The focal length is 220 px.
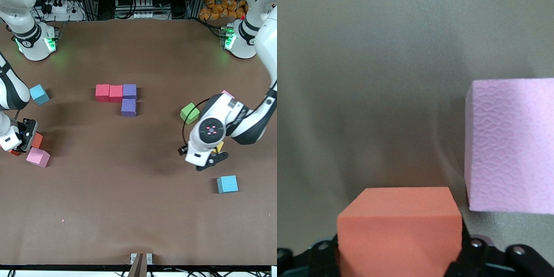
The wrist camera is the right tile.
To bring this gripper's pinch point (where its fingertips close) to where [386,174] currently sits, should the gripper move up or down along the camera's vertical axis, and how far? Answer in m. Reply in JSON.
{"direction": "up", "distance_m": 0.034}

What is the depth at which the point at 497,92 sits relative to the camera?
0.096 m

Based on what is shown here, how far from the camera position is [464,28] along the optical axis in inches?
6.05

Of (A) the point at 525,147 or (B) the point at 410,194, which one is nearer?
(A) the point at 525,147

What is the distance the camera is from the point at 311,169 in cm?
17.3

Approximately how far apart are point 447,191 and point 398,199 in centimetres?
3.5

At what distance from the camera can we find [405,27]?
0.159m

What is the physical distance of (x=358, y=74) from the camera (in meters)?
0.166

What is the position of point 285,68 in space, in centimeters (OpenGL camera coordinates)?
(-10.0, 5.4, -17.4)

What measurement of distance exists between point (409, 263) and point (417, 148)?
0.076m

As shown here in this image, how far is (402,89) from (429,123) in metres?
0.032

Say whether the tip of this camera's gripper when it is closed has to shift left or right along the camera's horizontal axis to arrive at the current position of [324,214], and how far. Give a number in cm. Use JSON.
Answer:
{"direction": "left", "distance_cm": 6.3}

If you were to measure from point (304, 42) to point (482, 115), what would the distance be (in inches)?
5.89

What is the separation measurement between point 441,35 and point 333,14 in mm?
83

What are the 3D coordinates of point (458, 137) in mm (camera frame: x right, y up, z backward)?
(31, 1, -157)

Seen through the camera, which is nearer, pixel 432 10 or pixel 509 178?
pixel 509 178

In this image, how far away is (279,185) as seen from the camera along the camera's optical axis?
0.583 ft

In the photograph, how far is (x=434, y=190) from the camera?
152mm

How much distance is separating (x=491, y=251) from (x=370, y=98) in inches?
4.94

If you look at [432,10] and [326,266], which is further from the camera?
[432,10]

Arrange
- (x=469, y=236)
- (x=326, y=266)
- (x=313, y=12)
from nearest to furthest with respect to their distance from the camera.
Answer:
1. (x=326, y=266)
2. (x=469, y=236)
3. (x=313, y=12)

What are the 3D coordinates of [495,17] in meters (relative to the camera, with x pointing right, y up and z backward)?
(0.055, 0.083, -0.150)

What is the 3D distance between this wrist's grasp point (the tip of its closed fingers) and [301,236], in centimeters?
8.6

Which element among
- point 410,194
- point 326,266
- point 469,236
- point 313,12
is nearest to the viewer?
point 326,266

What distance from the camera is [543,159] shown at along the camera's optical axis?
0.305 ft

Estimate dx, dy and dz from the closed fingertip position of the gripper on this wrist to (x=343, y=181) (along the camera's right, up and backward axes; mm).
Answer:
(-48, 28, -6)

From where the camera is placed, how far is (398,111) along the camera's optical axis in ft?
0.532
